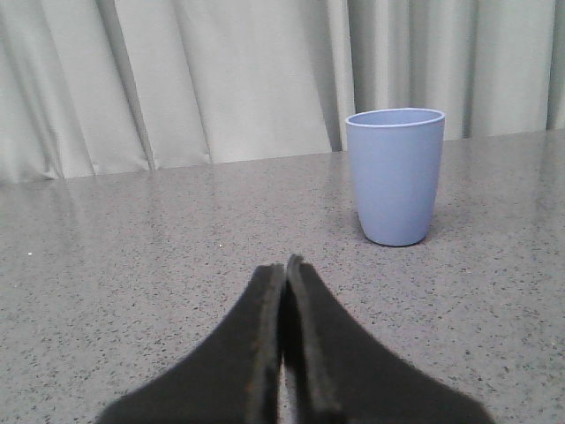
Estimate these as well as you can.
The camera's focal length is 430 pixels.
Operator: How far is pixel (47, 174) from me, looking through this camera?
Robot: 693 mm.
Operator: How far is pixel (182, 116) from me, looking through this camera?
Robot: 664 mm.
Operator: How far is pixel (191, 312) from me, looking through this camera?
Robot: 299 mm.
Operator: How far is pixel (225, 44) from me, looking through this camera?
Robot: 649 mm.
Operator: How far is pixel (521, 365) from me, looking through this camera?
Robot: 225 mm.
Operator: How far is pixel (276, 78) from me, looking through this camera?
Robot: 654 mm.
